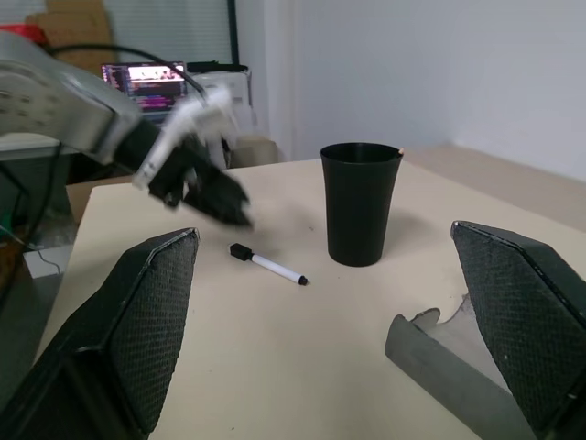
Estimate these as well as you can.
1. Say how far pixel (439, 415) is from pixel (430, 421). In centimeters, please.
0.7 cm
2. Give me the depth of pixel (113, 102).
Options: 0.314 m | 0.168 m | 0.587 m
0.314 m
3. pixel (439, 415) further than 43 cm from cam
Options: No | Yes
No
